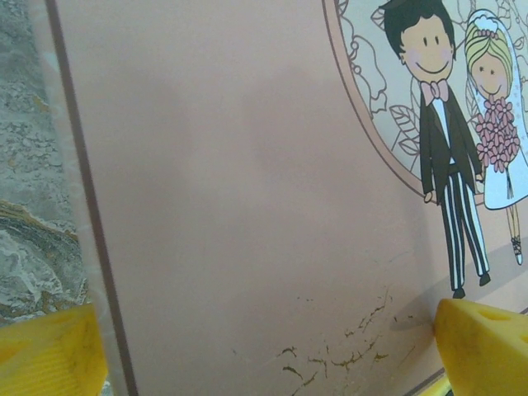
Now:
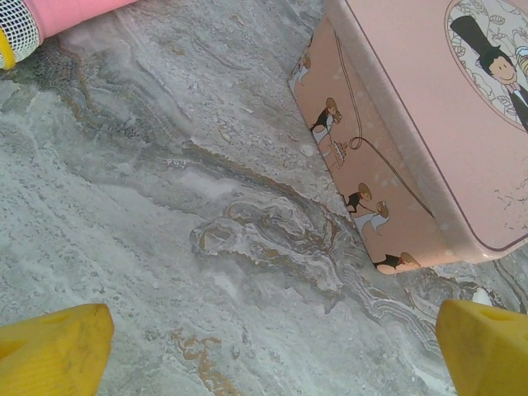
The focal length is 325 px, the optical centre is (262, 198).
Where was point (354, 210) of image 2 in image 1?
hidden
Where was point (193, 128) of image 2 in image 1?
out of view
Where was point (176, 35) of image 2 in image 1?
out of view
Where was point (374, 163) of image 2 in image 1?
hidden
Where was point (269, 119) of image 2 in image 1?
out of view
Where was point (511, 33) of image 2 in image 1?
out of view
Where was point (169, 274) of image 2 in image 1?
out of view
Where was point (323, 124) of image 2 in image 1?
hidden
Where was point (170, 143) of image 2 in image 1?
out of view
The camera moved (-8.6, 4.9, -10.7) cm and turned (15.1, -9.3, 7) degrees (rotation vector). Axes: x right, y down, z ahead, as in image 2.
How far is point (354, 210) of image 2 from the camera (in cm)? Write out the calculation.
In image 1: hidden, so can't triangulate
Estimated depth ≈ 23.0 cm
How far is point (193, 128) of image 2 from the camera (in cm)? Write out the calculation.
In image 1: out of view, so can't triangulate
Estimated depth ≈ 22.1 cm
